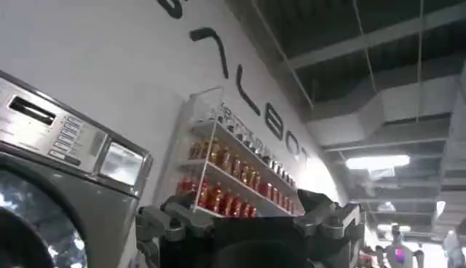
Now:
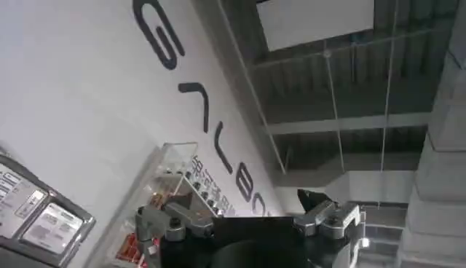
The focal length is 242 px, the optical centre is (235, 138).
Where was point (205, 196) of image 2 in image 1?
[240, 138]
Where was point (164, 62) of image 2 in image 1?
[170, 12]
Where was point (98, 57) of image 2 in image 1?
[105, 18]
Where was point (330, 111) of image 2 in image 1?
[354, 27]
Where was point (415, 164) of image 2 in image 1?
[459, 68]
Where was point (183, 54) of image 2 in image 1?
[187, 0]
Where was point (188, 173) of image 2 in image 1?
[220, 118]
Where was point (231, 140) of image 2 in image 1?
[253, 82]
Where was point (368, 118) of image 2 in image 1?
[400, 25]
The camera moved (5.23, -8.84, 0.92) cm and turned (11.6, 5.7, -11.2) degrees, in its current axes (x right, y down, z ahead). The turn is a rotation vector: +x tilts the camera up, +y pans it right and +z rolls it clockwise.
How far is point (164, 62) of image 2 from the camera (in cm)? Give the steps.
Match in image 1: (170, 12)
Lens distortion: small
Corrected for the turn = (170, 12) rotated by (-11.6, -5.7, 11.2) degrees = (170, 55)
Disparity in y = 55 - 62 = -7 px, too small to triangulate
Depth by eye ≈ 227.9 cm
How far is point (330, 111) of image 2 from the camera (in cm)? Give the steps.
Match in image 1: (354, 27)
Lens distortion: small
Corrected for the turn = (354, 27) rotated by (-11.6, -5.7, 11.2) degrees = (332, 105)
Disparity in y = 105 - 111 = -6 px, too small to triangulate
Depth by eye ≈ 366.9 cm
